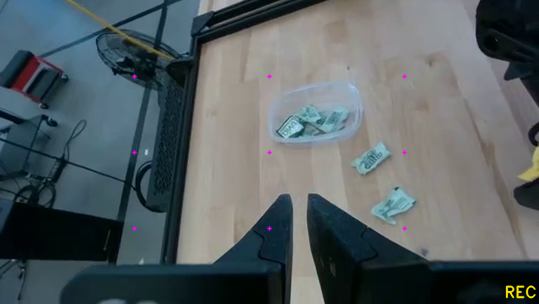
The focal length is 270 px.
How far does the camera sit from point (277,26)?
approx. 0.61 m
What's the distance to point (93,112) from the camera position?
approx. 2.26 m
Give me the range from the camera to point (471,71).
approx. 0.41 m
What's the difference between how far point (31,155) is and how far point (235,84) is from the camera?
approx. 1.74 m
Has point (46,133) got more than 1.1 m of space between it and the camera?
yes
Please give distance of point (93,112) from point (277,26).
approx. 2.24 m
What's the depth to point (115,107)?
approx. 2.18 m
